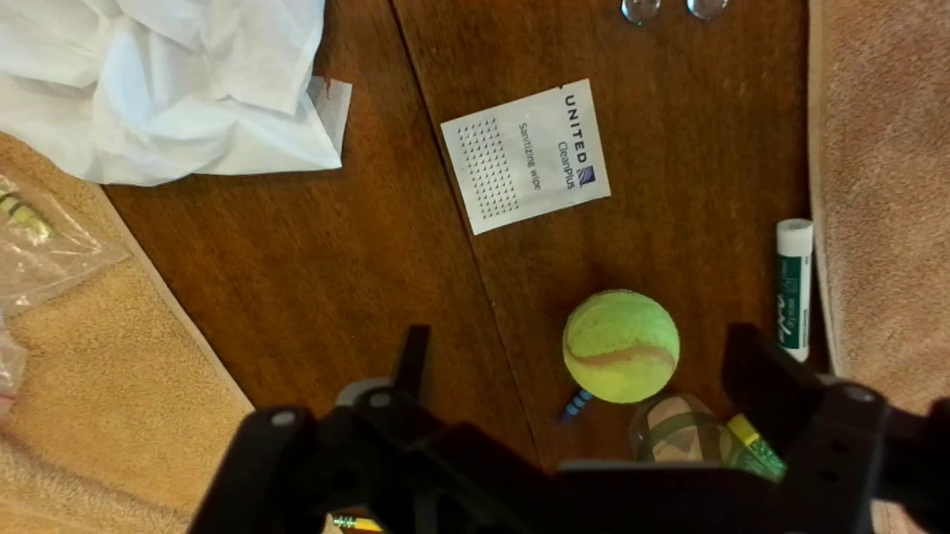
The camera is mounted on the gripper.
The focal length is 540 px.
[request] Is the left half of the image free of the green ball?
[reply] Yes.
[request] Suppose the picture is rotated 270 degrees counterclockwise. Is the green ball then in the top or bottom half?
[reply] Bottom.
